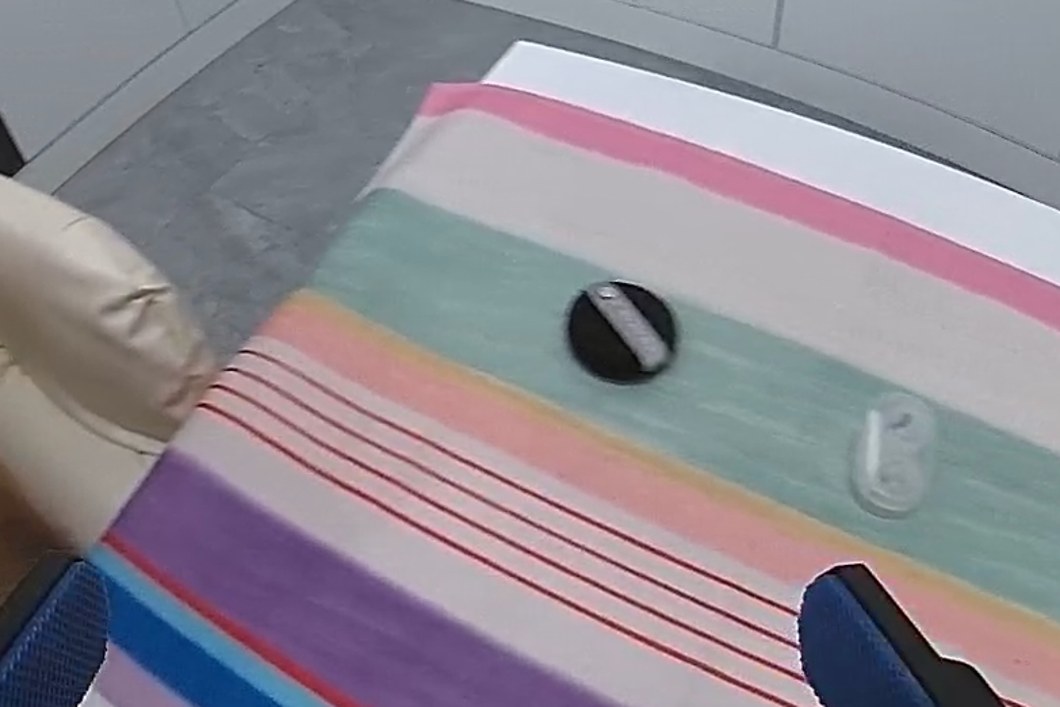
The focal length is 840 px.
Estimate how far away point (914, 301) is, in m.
0.388
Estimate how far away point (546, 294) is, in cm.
41.8
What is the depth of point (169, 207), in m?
1.201
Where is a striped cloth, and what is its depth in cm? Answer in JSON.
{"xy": [581, 625], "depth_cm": 31.3}
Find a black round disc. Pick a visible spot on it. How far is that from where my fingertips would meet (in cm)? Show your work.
Where the fingertips would meet: pixel (454, 553), depth ~ 12.9 cm
Black round disc: pixel (622, 333), depth ~ 38.1 cm
Forward = object depth - fingertip depth = 38.1 - 12.9 = 25.2 cm
Right of the fingertips ~ 7.9 cm
Down from the fingertips ~ -3.2 cm
Distance = sqrt(forward**2 + right**2 + down**2) = sqrt(25.2**2 + 7.9**2 + (-3.2)**2) = 26.6 cm
